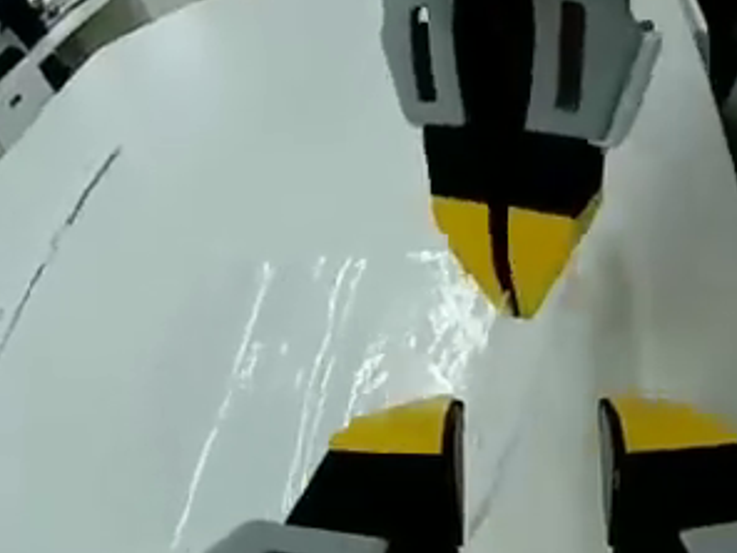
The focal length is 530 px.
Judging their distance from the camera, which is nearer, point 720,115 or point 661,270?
point 661,270

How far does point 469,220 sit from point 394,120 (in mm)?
205

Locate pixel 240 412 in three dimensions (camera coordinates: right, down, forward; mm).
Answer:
(-67, 69, 257)

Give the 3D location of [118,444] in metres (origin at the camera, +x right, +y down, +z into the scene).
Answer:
(-0.156, 0.106, 0.283)

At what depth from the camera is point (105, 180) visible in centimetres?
52.0

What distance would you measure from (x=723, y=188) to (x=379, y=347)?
6.91 inches

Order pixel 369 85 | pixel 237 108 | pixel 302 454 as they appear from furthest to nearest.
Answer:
pixel 237 108 > pixel 369 85 > pixel 302 454

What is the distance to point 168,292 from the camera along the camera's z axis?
343mm

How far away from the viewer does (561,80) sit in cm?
11.5

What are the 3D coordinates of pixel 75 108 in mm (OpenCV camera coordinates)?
(-548, -252, 815)

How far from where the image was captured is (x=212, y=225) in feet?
1.20

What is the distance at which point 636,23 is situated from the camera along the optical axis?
9.7 centimetres

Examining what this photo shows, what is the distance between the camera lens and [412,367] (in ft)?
0.75

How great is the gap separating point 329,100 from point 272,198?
102 mm

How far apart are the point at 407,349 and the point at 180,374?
0.14 metres

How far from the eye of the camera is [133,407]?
0.29 m

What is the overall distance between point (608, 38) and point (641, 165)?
0.495 feet

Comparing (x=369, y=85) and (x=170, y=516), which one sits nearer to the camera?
(x=170, y=516)

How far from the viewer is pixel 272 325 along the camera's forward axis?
0.924ft

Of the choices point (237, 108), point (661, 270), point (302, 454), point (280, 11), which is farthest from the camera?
point (280, 11)

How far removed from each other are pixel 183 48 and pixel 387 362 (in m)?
0.66

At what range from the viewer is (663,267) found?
195mm
